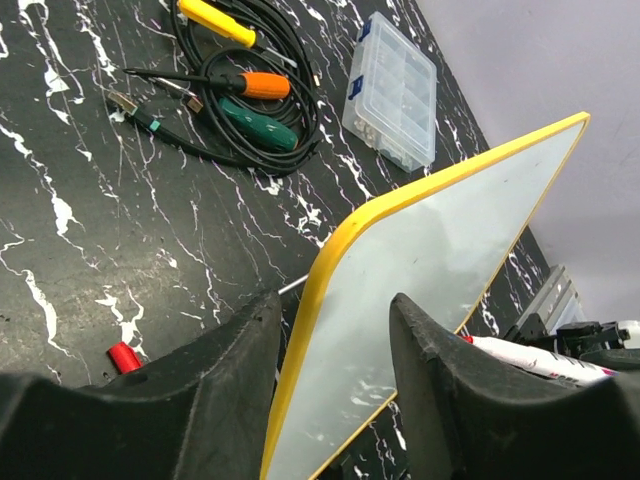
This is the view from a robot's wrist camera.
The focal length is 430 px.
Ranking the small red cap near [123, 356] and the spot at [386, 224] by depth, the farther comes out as the small red cap near [123, 356].
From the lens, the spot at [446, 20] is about eighty-two centimetres away.
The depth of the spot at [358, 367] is twenty-four centimetres.
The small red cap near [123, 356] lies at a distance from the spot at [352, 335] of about nineteen centimetres.
